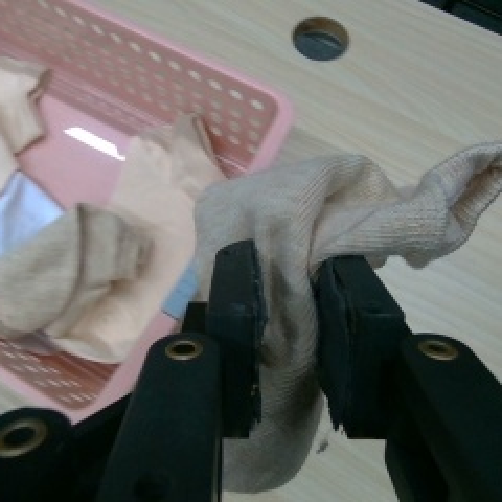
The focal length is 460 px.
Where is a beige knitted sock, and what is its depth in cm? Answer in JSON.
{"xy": [170, 170], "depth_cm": 33.3}
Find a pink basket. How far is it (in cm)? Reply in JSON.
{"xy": [128, 80], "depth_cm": 32.8}
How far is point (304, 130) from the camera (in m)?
0.36
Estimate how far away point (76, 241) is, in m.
0.27
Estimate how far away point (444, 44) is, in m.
0.39
